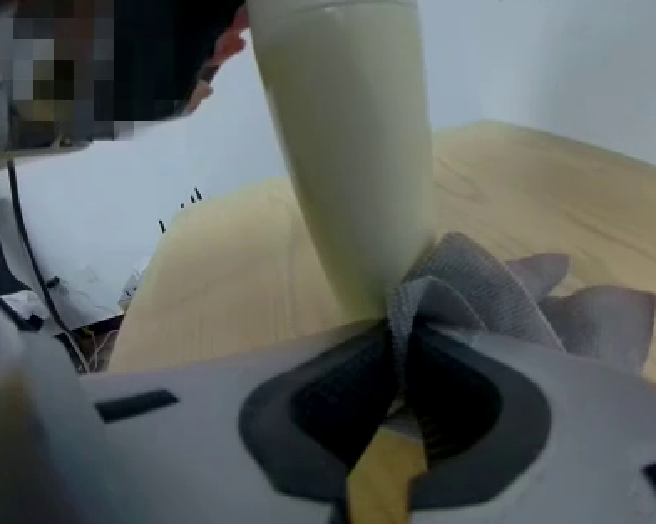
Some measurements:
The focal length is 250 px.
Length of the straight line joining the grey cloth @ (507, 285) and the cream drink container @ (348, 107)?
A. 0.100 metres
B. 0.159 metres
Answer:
A
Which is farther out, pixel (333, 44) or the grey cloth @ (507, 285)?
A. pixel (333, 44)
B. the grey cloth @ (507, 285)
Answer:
B
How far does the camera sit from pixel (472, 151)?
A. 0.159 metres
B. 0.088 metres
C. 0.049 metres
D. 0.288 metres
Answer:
D
